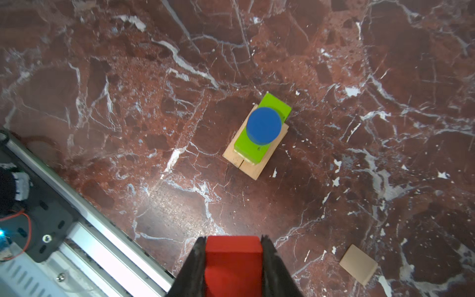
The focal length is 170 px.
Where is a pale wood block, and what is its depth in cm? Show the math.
Position in the image: (357, 262)
Endpoints: (351, 274), (366, 254)
Size in the image = sqrt((366 - 351)**2 + (274 - 254)**2) = 25 px
Actual size ~ 3.0 cm
Depth = focal length * actual size / size in the image = 170 * 3.0 / 25 = 20.4 cm
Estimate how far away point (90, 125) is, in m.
0.245
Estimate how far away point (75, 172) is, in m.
0.237
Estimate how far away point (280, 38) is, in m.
0.253
